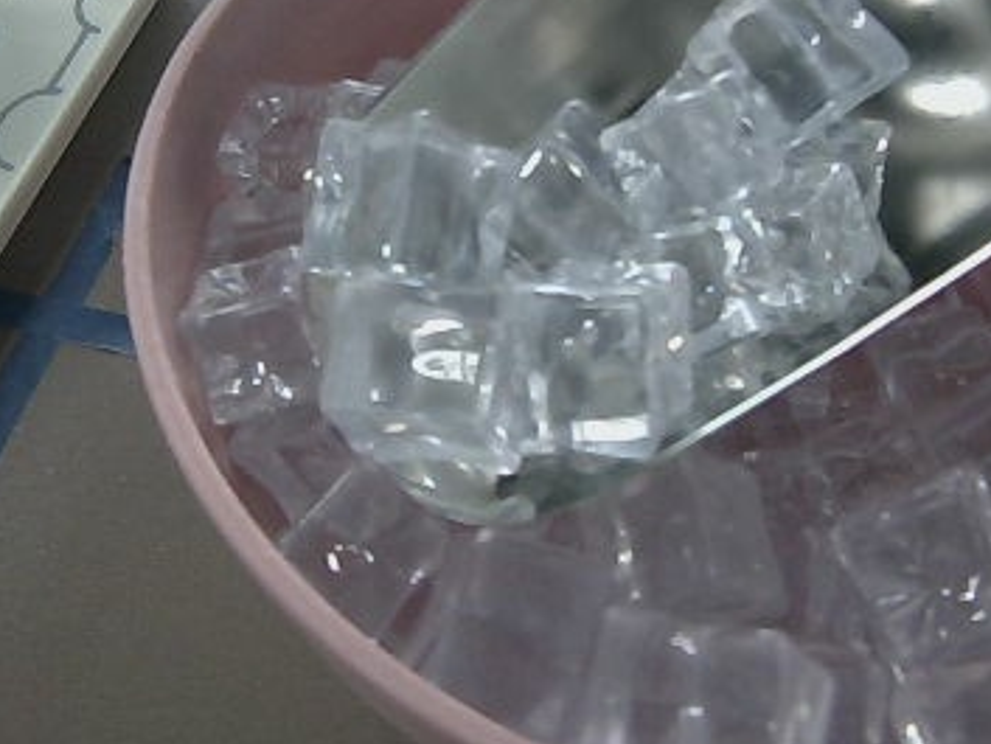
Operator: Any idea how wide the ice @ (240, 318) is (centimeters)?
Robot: Around 1.7 cm
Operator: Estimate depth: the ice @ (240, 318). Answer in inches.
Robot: Around 8.0 in
